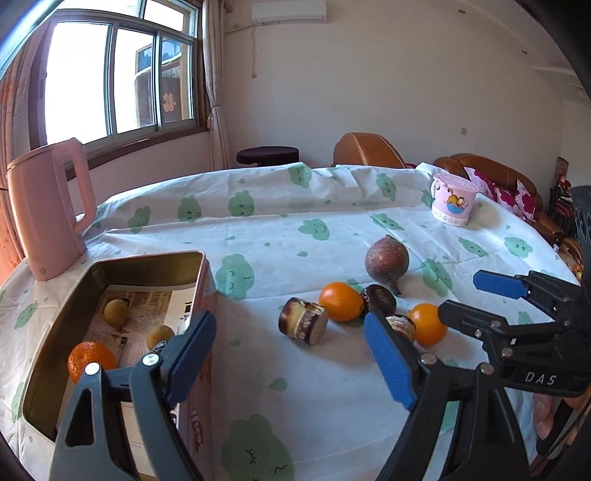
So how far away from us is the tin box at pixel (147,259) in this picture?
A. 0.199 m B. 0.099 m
A
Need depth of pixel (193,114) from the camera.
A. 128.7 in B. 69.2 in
B
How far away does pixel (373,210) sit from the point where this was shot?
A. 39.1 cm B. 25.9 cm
A
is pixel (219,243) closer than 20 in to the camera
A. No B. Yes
B
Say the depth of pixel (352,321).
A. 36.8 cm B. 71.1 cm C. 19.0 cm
C
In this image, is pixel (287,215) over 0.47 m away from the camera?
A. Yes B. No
B
